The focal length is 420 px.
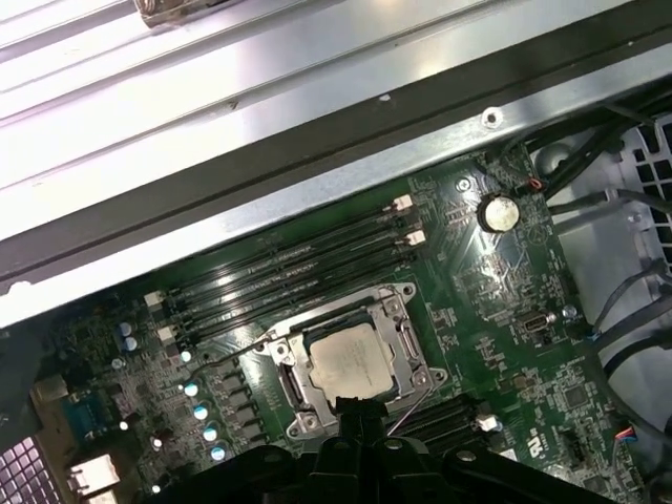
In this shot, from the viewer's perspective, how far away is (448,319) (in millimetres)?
252

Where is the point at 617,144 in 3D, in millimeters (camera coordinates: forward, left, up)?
(259, -178, 71)

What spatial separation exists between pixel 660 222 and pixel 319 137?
0.844 ft

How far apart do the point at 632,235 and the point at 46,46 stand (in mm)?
396

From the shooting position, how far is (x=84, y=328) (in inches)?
9.74

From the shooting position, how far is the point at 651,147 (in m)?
0.239

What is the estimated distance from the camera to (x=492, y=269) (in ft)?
0.824

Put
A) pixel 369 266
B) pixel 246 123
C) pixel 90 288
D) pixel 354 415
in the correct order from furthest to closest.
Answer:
pixel 246 123
pixel 369 266
pixel 354 415
pixel 90 288

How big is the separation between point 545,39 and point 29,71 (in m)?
0.300

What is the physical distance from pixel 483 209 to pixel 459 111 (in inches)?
6.32

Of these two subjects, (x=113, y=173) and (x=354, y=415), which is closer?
(x=354, y=415)

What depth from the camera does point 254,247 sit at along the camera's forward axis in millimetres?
246

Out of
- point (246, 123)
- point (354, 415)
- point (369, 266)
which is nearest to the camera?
point (354, 415)

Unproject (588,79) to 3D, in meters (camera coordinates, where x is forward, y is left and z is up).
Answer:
(0.097, -0.060, 0.042)

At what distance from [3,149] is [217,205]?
0.813 feet

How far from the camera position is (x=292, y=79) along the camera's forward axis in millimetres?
267

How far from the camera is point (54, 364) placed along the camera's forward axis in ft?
0.750

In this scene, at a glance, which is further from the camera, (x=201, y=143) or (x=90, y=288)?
(x=201, y=143)

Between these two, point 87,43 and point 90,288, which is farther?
point 87,43

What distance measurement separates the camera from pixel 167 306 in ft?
0.771

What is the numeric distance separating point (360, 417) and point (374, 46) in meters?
0.227

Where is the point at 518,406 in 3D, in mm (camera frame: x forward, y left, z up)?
(256, -113, -93)

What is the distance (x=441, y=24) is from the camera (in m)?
0.264
